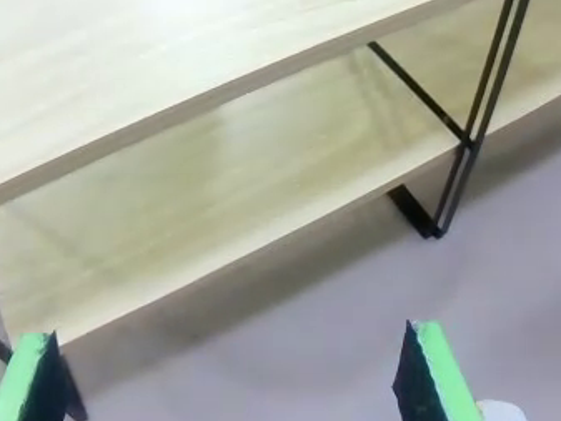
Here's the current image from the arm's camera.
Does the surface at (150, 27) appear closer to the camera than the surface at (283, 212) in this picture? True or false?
True.
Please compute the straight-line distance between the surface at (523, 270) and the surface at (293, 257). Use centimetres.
Roughly 25.0 cm.
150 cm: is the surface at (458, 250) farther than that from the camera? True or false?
False.
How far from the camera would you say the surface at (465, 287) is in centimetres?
Roughly 60.8 cm.
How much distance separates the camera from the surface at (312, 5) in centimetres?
Roughly 32.7 cm.
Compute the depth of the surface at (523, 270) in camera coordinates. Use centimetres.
Roughly 61.7 cm.
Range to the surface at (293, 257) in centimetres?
Roughly 62.9 cm.
